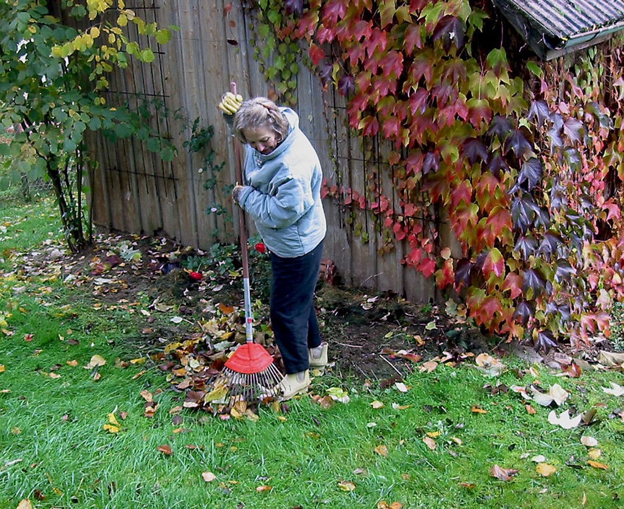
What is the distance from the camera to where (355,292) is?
5.08 metres

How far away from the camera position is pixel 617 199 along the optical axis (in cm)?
488

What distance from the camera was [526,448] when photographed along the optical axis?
3.32 meters

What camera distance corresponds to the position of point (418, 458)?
327cm

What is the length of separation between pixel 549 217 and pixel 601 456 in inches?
55.3

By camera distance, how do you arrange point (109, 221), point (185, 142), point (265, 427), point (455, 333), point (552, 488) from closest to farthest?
point (552, 488)
point (265, 427)
point (455, 333)
point (185, 142)
point (109, 221)

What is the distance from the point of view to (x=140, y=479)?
10.3 feet

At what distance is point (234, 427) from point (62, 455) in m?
0.85

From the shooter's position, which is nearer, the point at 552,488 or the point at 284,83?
the point at 552,488

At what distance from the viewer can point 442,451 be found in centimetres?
331

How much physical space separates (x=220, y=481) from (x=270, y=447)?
13.4 inches

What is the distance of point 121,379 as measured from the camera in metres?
4.08

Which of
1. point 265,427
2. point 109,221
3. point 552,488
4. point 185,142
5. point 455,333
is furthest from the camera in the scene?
point 109,221

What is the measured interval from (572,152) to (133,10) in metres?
4.01

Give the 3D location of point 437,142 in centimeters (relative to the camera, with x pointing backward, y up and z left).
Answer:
(-407, 66, -74)

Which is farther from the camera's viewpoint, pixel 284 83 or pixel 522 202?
pixel 284 83

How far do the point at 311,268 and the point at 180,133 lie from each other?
2856 mm

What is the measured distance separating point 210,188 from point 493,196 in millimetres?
2669

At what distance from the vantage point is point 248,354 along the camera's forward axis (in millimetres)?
3816

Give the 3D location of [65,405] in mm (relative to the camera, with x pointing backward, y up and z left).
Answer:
(-3789, -829, 1352)

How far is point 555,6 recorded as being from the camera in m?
3.74

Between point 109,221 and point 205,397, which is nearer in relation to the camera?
point 205,397

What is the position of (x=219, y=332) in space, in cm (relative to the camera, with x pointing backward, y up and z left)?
(-468, -53, 63)
